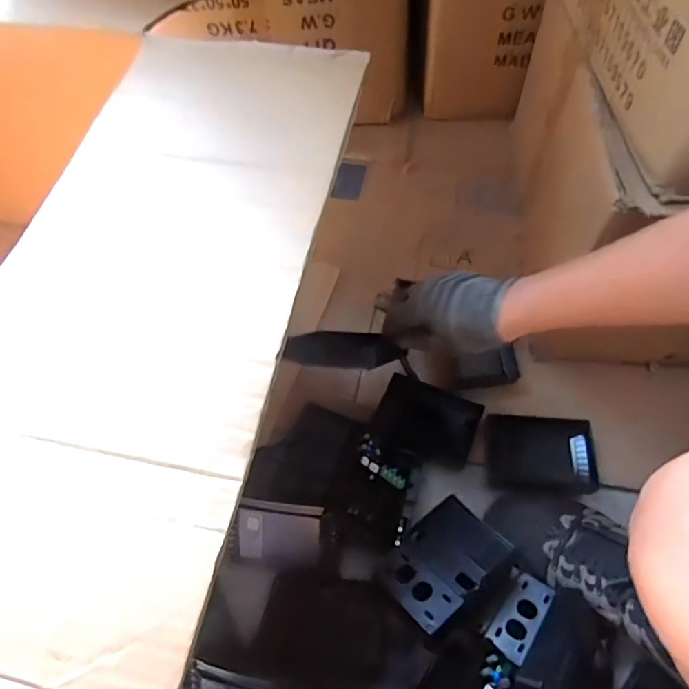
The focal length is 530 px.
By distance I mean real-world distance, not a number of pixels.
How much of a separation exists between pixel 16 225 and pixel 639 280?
937mm

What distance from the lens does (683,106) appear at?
426mm

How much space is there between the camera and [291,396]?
0.652 m

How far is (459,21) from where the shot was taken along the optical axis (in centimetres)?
82.4

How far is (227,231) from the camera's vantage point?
402 mm

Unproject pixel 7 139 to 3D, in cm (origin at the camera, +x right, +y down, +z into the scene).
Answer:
(-53.6, -32.6, 84.5)

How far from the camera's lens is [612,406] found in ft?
2.448

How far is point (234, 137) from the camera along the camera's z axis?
0.445m

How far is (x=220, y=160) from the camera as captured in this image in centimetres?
43.3

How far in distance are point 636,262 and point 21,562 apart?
45.0cm

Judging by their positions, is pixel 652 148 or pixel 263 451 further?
pixel 263 451

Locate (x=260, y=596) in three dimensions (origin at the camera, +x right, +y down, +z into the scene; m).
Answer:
(-0.093, 0.279, 0.588)

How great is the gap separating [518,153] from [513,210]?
124 millimetres

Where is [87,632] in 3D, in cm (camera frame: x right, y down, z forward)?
(-13.1, 14.7, 27.1)

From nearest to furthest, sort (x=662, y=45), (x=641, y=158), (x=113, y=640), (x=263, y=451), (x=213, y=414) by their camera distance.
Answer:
(x=113, y=640), (x=213, y=414), (x=662, y=45), (x=641, y=158), (x=263, y=451)

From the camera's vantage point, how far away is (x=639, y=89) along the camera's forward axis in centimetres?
46.7

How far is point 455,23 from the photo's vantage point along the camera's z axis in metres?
0.828

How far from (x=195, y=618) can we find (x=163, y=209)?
0.964 ft

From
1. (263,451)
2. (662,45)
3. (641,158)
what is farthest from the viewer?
(263,451)

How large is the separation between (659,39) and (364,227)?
49.5cm

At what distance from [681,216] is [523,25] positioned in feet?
1.931

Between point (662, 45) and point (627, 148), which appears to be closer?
point (662, 45)

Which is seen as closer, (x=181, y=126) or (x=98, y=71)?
(x=181, y=126)
